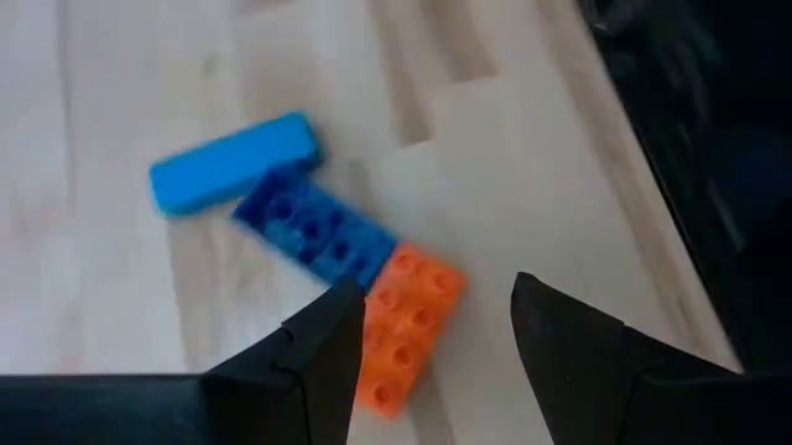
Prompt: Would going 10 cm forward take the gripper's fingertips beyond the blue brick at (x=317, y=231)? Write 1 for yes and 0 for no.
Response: 1

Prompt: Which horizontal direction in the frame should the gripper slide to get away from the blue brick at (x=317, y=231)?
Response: Right.

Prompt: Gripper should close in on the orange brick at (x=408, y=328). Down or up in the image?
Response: Down.

